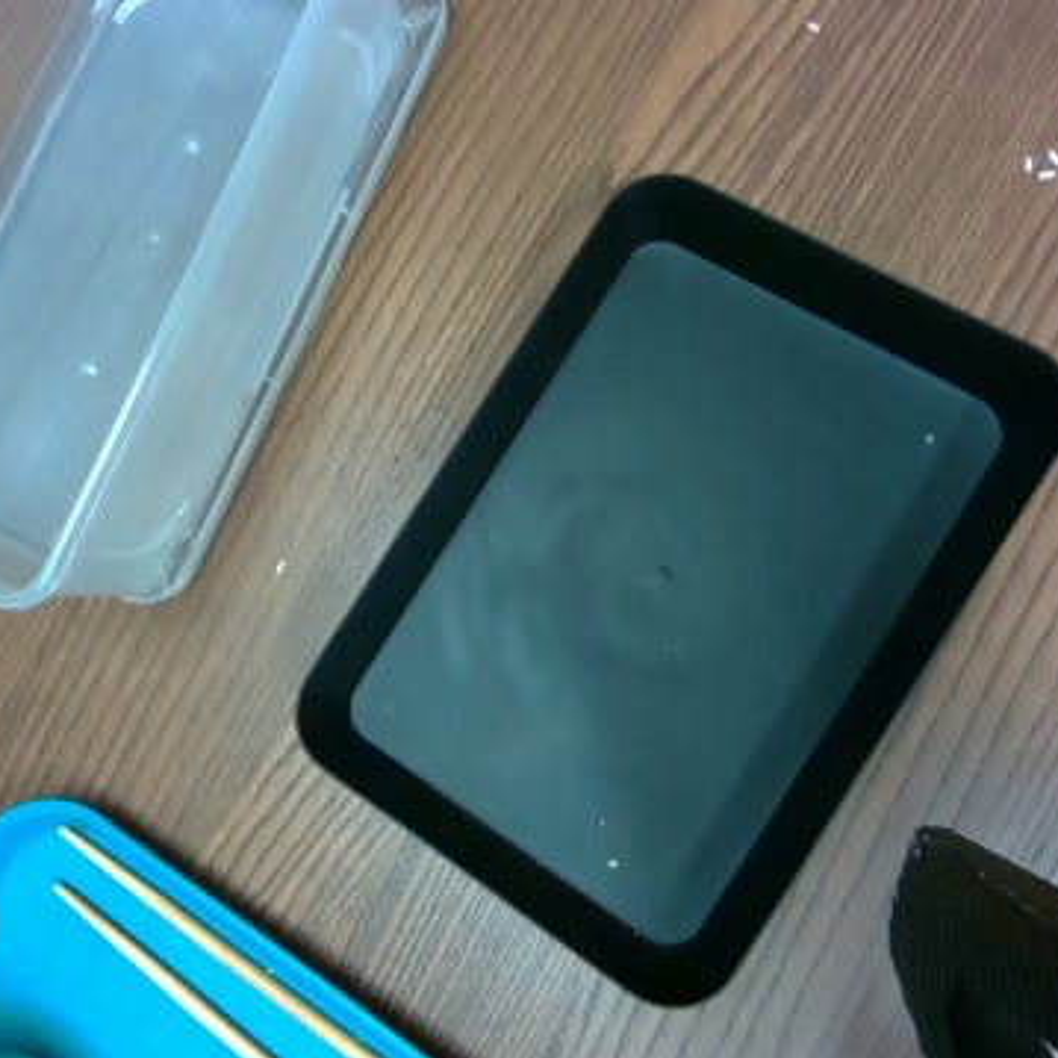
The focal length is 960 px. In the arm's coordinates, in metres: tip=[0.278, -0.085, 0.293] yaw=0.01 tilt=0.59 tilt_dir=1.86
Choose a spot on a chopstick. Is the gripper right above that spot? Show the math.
Chopstick: pixel (98, 856)
Spot straight below the gripper: (571, 713)
Error right in the image: about -0.206 m
Error up in the image: about -0.065 m
Image right, in the arm's axes = (cos(yaw), sin(yaw)) = (cos(0.01), sin(0.01)) = (1.000, 0.010)
Image up, in the arm's axes = (-sin(yaw), cos(yaw)) = (-0.010, 1.000)
Move = error right * image right + error up * image up = -0.206 * (1.000, 0.010) + (-0.065) * (-0.010, 1.000) = (-0.205, -0.067) m
New position = tip + move = (0.278, -0.085) + (-0.205, -0.067) = (0.073, -0.152) m
Length of the move = sqrt((-0.205)^2 + (-0.067)^2) = 0.216 m
Lined up (within 0.02 m)? 0.216 >= 0.02, so no
